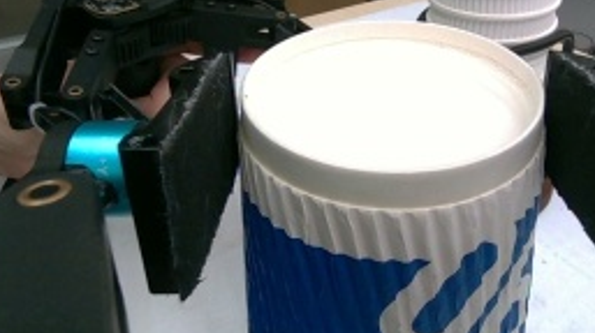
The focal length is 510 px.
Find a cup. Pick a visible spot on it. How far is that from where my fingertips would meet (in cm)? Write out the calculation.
Where the fingertips would meet: pixel (389, 144), depth ≈ 11.2 cm
Cup: pixel (385, 264), depth ≈ 8.1 cm
Forward = object depth − fingertip depth = 8.1 − 11.2 = -3.1 cm
Right of the fingertips ≈ -0.3 cm
Down from the fingertips ≈ 1.8 cm
Straight-line distance = √(forward² + right² + down²) = √((-3.1)² + (-0.3)² + 1.8²) = 3.6 cm
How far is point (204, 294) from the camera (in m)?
0.303
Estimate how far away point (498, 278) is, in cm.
8.9
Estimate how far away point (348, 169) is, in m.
0.077
